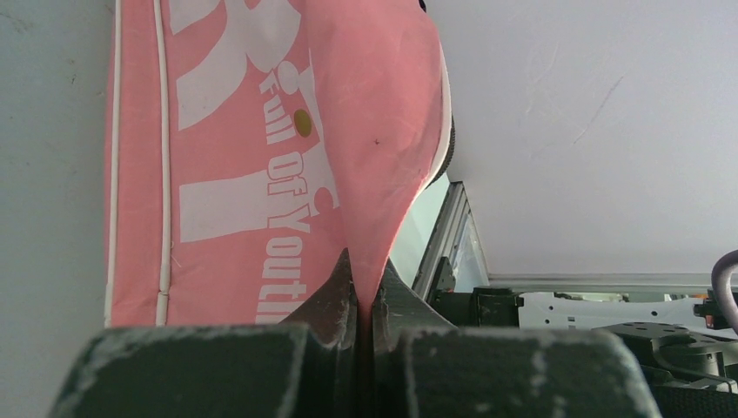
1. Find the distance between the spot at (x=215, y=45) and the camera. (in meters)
0.219 m
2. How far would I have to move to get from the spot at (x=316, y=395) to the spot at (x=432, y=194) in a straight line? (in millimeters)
634 mm
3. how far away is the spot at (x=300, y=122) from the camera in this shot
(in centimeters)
19.1 cm
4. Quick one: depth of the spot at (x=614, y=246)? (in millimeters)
799 mm
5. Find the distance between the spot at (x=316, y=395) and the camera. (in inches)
1.7 in
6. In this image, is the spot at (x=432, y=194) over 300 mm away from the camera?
yep
